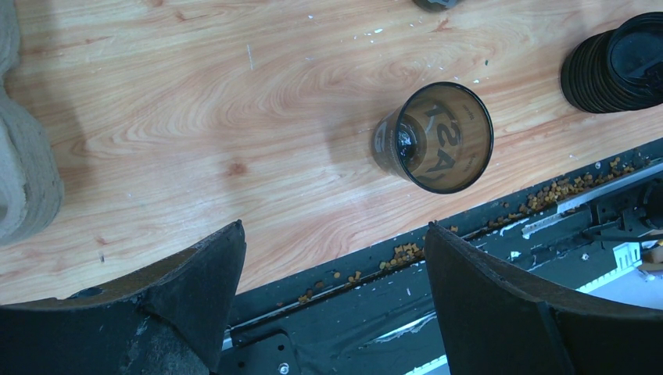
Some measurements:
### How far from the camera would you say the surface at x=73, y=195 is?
I'd estimate 11.2 in.

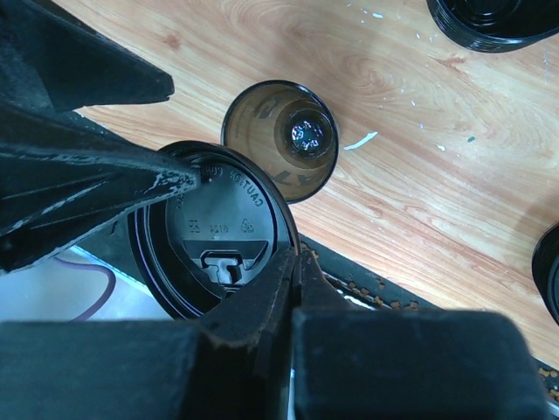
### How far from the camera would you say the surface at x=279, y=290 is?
I'd estimate 3.9 in.

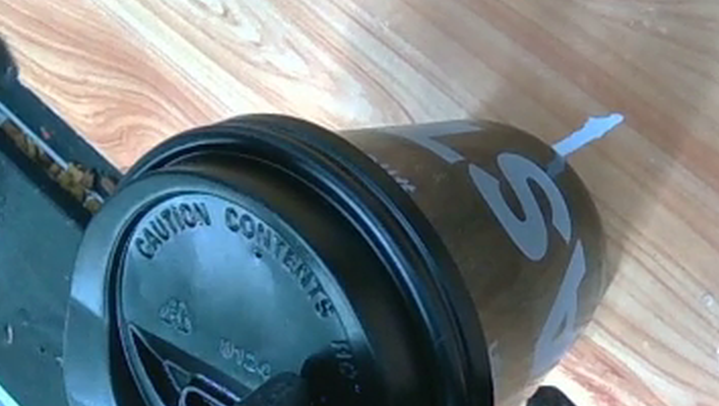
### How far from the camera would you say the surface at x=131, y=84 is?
I'd estimate 12.4 in.

